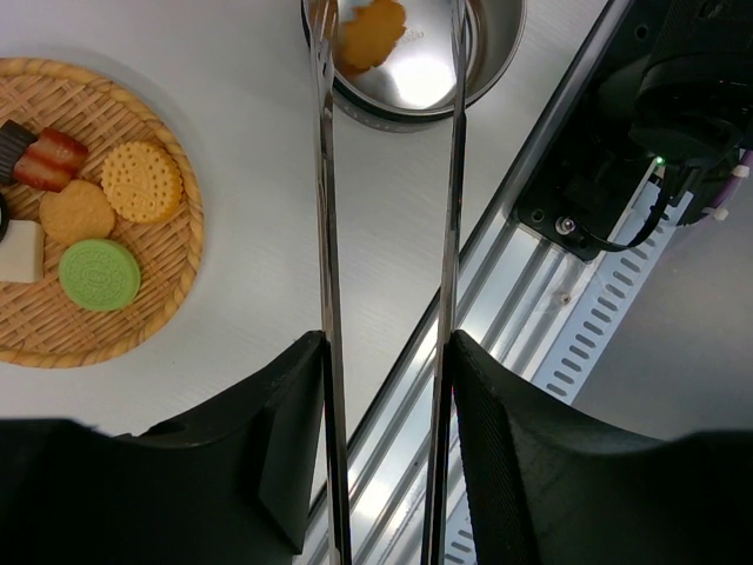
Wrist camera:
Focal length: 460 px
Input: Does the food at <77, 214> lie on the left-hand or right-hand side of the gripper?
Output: Left.
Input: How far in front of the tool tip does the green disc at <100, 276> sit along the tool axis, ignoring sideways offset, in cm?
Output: Approx. 9.5cm.
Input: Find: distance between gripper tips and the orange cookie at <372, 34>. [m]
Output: Approx. 0.220m.
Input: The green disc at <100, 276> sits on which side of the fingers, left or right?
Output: Left.
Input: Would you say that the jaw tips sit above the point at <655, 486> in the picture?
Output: Yes.
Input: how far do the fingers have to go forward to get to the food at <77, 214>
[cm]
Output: Approx. 12.3cm.
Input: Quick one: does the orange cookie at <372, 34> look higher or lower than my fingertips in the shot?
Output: Higher.
